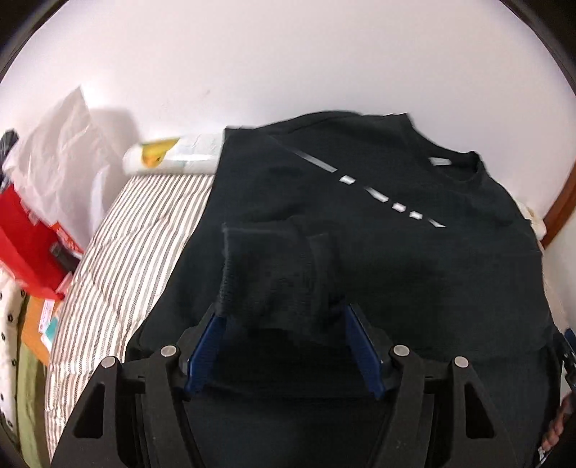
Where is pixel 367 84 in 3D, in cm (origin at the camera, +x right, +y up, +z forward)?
(10.4, 20.6, 21.0)

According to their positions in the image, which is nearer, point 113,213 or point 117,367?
point 117,367

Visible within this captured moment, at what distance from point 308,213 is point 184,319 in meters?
0.144

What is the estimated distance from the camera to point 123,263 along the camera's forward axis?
0.593 ft

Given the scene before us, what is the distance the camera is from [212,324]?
9.5cm

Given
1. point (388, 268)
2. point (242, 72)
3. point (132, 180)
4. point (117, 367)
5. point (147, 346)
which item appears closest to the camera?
point (117, 367)

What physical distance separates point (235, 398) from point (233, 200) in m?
0.163

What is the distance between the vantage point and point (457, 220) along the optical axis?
0.234 metres

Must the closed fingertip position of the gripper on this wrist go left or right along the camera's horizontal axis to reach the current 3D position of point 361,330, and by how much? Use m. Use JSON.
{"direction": "right", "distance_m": 0.035}

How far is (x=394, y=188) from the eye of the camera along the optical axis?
238 millimetres

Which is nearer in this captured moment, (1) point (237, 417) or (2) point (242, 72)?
(1) point (237, 417)

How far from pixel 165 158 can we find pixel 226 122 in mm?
97

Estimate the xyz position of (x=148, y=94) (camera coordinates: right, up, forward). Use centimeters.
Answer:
(-19.4, 21.8, 21.6)

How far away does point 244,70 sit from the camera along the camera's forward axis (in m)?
0.206

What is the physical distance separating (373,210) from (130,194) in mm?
304

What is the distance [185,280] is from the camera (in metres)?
0.156

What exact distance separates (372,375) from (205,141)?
29.1 centimetres

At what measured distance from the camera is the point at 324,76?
21.0cm

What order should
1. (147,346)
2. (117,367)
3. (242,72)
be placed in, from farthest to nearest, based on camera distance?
(242,72) > (147,346) > (117,367)

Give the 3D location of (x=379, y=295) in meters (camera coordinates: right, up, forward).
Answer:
(0.076, -0.037, 0.164)

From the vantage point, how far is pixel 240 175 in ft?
0.684

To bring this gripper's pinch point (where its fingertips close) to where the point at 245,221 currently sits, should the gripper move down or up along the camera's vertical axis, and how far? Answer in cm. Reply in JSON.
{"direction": "up", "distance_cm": 5.8}

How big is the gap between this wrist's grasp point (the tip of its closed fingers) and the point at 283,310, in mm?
4

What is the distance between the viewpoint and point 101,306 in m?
0.152

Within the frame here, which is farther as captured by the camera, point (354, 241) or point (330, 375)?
point (354, 241)

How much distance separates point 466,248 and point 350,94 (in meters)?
0.238

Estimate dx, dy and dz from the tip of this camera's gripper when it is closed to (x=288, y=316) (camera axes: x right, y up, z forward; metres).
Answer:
(0.003, -0.007, 0.002)
